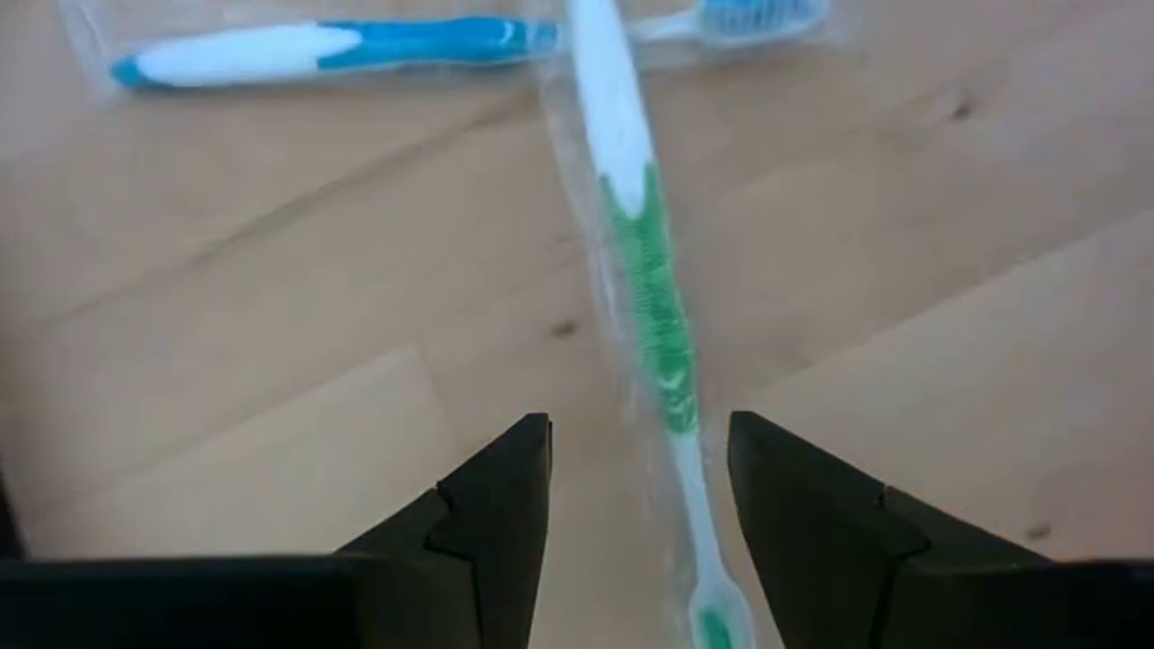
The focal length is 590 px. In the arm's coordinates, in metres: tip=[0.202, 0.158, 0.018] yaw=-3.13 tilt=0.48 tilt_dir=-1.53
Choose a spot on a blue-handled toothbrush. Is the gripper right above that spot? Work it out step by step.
Blue-handled toothbrush: at (343, 51)
Spot straight below the gripper: (627, 427)
Error right in the image ~ -0.069 m
Error up in the image ~ 0.091 m
Image right, in the arm's axes = (cos(yaw), sin(yaw)) = (cos(-3.13), sin(-3.13)) = (-1.000, -0.012)
Image up, in the arm's axes = (-sin(yaw), cos(yaw)) = (0.012, -1.000)
Move = error right * image right + error up * image up = -0.069 * (-1.000, -0.012) + 0.091 * (0.012, -1.000) = (0.070, -0.090) m
Goal = tip + move = (0.202, 0.158) + (0.070, -0.090) = (0.272, 0.068) m
Length of the move = sqrt(0.070**2 + (-0.090)**2) = 0.114 m
Lined up (within 0.02 m)? 0.114 >= 0.02, so no
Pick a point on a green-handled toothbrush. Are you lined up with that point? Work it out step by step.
Green-handled toothbrush: at (651, 309)
Spot straight below the gripper: (627, 427)
Error right in the image ~ 0.005 m
Error up in the image ~ 0.026 m
Image right, in the arm's axes = (cos(yaw), sin(yaw)) = (cos(-3.13), sin(-3.13)) = (-1.000, -0.012)
Image up, in the arm's axes = (-sin(yaw), cos(yaw)) = (0.012, -1.000)
Move = error right * image right + error up * image up = 0.005 * (-1.000, -0.012) + 0.026 * (0.012, -1.000) = (-0.005, -0.026) m
Goal = tip + move = (0.202, 0.158) + (-0.005, -0.026) = (0.197, 0.132) m
Length of the move = sqrt((-0.005)**2 + (-0.026)**2) = 0.026 m
Lined up (within 0.02 m)? 0.026 >= 0.02, so no
